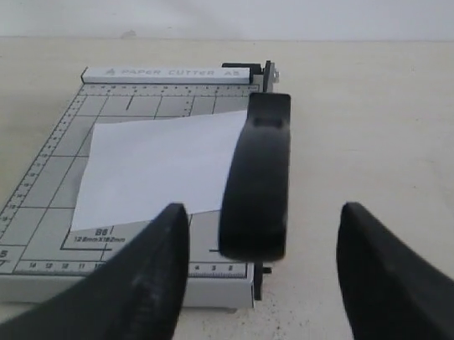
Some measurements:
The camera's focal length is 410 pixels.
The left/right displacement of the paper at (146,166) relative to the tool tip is 90 millimetres to the left.
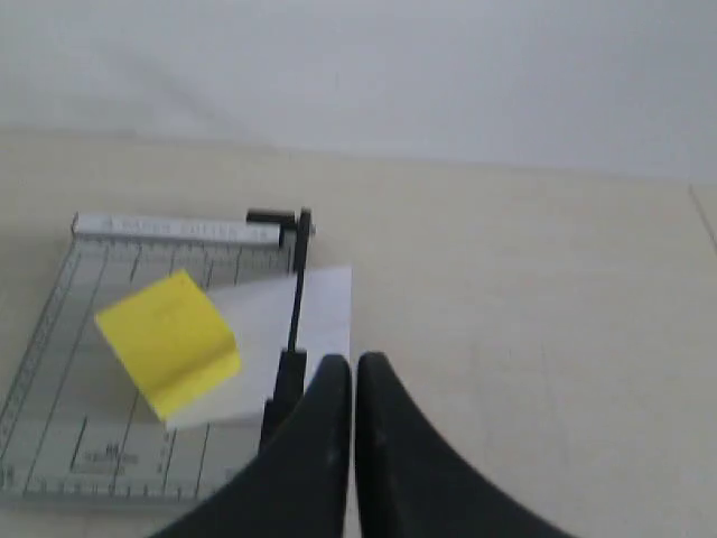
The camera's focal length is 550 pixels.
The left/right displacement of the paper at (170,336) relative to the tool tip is 109 millimetres to the left.
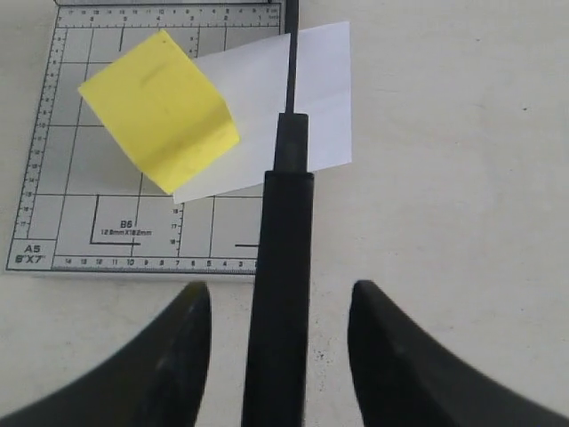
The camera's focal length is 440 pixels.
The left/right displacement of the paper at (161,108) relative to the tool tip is 65 millimetres to the left.
